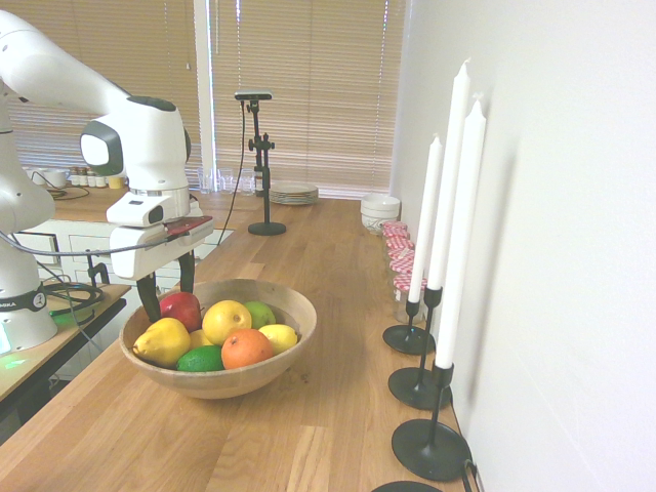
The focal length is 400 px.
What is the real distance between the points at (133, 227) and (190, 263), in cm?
16.6
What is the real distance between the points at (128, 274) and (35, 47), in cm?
43.3
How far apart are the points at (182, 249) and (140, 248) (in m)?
0.103
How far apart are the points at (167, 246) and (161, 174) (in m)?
0.119
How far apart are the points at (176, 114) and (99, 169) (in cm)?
15.1
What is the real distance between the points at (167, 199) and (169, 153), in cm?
6.8
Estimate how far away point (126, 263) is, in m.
0.570
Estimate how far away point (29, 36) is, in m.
0.676
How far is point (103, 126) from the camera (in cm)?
59.6
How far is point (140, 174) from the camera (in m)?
0.590
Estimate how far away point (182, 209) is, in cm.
63.0
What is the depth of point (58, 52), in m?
0.690
